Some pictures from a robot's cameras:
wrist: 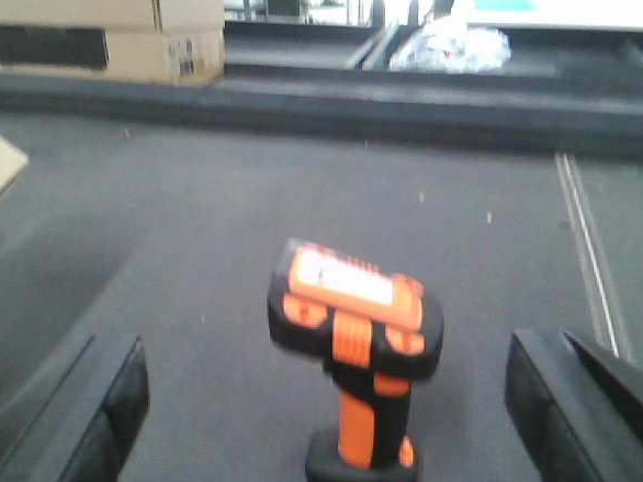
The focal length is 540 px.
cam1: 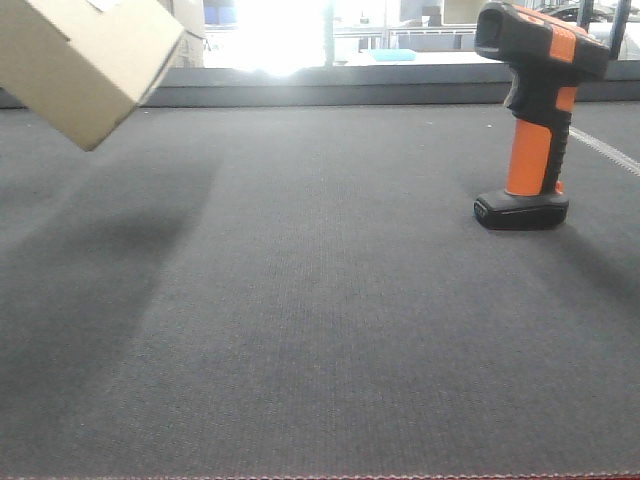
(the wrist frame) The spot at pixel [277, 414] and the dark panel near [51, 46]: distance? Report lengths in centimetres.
90.7 cm

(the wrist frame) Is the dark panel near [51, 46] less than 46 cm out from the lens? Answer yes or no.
no

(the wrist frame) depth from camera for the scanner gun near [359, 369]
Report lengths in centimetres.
32.2 cm

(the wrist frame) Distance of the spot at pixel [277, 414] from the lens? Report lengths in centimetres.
45.8 cm

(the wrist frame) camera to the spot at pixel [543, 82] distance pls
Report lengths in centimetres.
105.9 cm

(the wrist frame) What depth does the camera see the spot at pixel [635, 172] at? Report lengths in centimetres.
79.3 cm

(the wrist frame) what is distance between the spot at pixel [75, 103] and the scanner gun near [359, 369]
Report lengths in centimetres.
95.3 cm

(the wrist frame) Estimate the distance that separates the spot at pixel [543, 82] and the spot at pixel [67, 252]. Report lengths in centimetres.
90.3 cm

